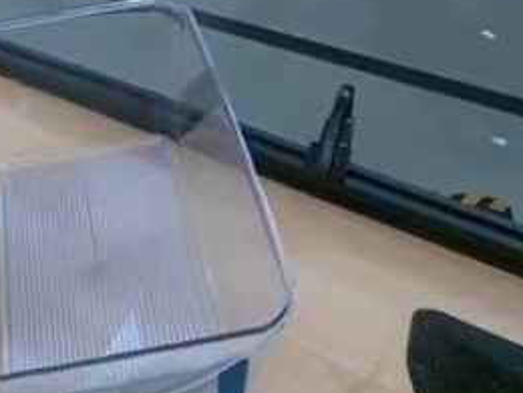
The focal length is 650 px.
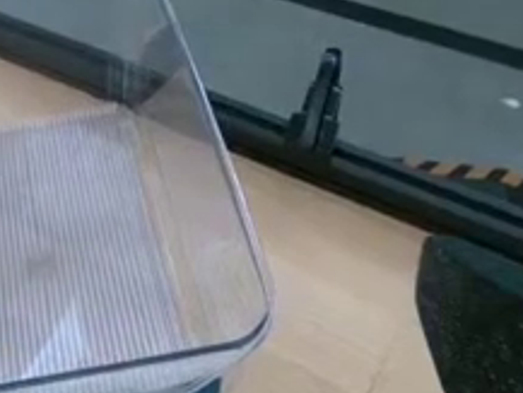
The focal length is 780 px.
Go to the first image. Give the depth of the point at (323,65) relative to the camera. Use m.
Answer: 1.93 m.
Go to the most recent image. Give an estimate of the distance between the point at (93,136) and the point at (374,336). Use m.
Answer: 0.18 m.
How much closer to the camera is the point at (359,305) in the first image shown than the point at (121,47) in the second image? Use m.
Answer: 0.07 m.
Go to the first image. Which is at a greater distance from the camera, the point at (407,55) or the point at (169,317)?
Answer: The point at (407,55).
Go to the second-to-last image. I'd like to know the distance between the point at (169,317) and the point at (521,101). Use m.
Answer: 1.67 m.
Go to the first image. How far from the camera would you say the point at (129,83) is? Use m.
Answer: 0.44 m.
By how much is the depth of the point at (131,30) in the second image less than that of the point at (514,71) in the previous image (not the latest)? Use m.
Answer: 1.51 m.
